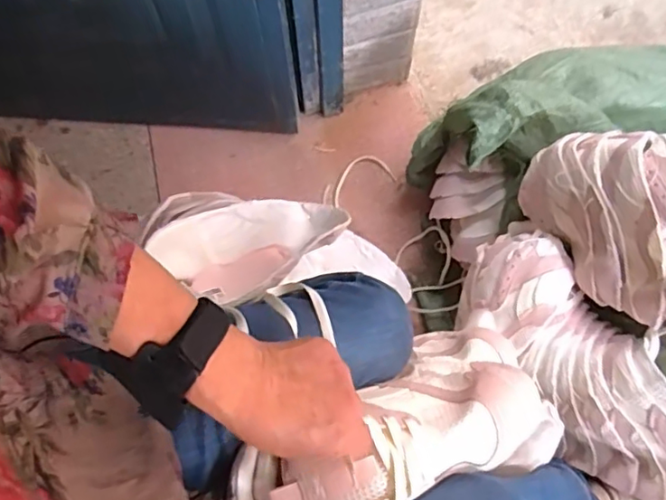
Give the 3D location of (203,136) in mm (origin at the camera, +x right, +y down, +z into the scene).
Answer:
(-240, -209, 1059)

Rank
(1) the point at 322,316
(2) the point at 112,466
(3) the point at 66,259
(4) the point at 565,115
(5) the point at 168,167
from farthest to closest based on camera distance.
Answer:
(5) the point at 168,167, (4) the point at 565,115, (1) the point at 322,316, (2) the point at 112,466, (3) the point at 66,259

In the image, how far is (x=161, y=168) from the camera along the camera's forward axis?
1.025 meters

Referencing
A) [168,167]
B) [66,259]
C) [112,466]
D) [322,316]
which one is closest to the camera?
[66,259]

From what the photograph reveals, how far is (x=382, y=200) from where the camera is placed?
1.017 metres

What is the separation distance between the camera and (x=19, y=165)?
11.17 inches

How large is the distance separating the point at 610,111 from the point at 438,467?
23.92 inches

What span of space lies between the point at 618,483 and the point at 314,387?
52.2cm

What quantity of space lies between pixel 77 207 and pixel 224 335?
0.109 meters

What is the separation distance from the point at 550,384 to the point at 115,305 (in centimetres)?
56.4

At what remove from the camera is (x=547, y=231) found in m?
0.757

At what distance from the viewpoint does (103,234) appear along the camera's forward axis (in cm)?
30.7

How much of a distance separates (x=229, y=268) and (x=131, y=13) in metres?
0.440

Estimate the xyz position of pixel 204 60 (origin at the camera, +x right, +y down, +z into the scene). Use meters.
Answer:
(-0.205, -0.302, 0.912)

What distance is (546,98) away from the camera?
786 mm

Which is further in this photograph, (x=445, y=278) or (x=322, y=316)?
(x=445, y=278)

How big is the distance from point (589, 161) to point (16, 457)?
0.668 metres

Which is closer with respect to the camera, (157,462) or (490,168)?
(157,462)

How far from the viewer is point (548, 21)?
1.233m

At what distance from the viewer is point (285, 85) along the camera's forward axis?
944 mm

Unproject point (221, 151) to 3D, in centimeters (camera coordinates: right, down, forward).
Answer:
(-20.5, -18.0, 104.7)

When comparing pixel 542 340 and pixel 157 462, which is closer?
pixel 157 462

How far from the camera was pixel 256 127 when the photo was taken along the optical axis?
105.6 centimetres
